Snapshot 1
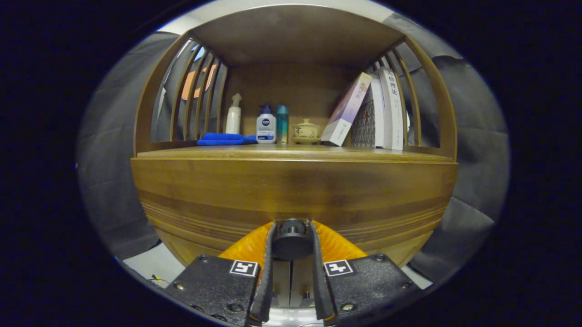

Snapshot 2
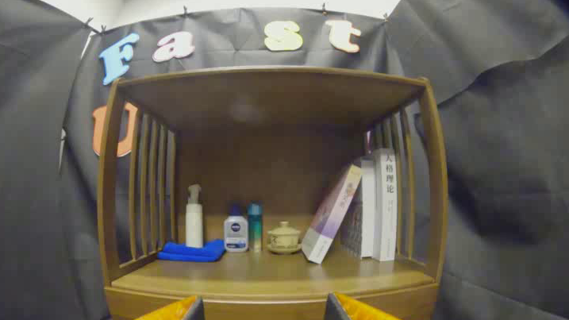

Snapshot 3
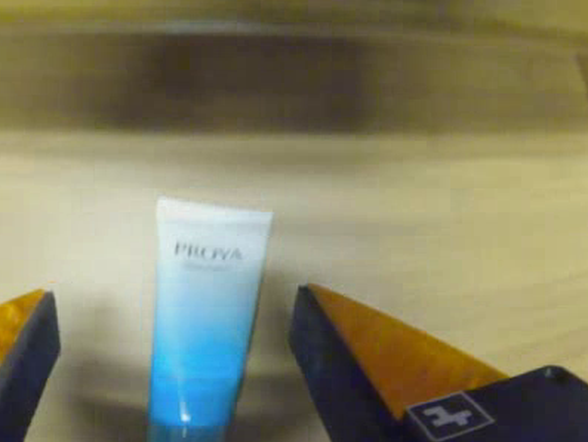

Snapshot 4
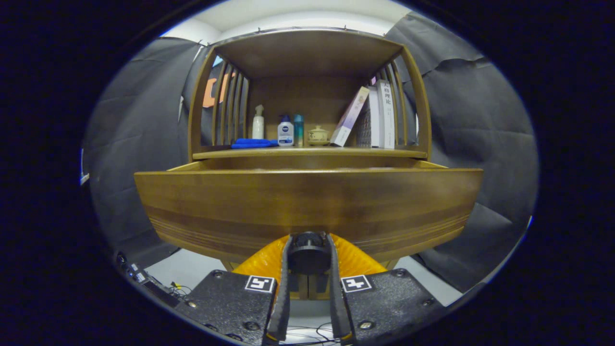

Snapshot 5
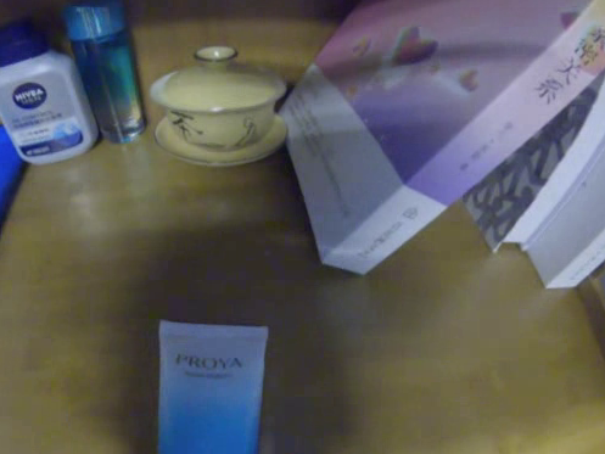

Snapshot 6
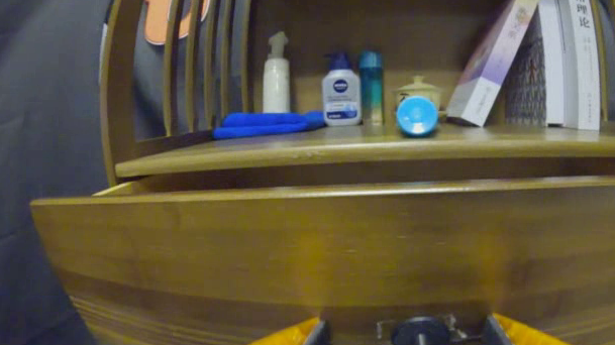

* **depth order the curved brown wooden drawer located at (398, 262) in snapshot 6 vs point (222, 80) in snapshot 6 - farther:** point (222, 80) in snapshot 6
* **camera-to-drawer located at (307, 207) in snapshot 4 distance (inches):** 5.2
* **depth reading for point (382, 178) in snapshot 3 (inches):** 8.5
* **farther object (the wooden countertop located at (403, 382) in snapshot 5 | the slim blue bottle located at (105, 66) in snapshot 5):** slim blue bottle
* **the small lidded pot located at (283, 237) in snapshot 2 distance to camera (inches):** 26.2
